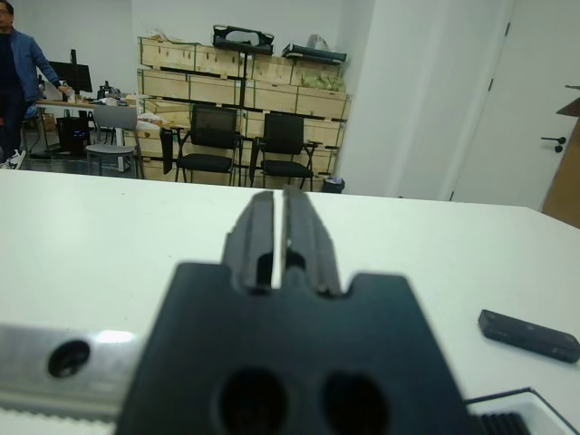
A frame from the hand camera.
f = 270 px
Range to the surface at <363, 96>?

About 2538 millimeters

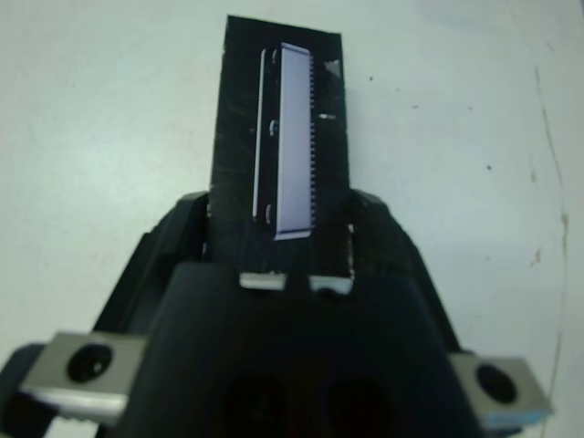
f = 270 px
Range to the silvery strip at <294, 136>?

About 112 millimeters

